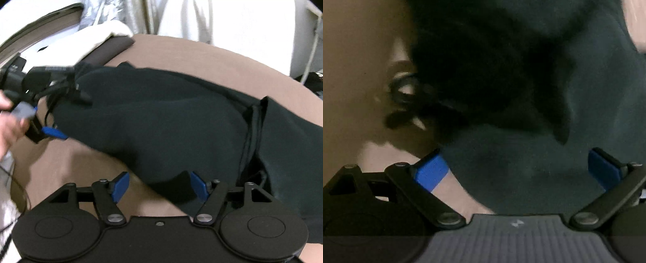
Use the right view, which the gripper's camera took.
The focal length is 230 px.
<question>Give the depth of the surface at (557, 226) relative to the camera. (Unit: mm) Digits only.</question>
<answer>61</answer>
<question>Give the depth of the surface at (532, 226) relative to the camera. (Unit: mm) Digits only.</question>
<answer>62</answer>
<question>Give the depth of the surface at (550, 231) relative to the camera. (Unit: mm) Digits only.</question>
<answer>60</answer>
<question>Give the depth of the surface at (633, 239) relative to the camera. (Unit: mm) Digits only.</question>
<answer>49</answer>
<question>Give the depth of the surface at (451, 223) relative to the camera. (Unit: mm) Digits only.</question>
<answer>66</answer>
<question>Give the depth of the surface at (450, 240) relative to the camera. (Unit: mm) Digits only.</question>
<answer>59</answer>
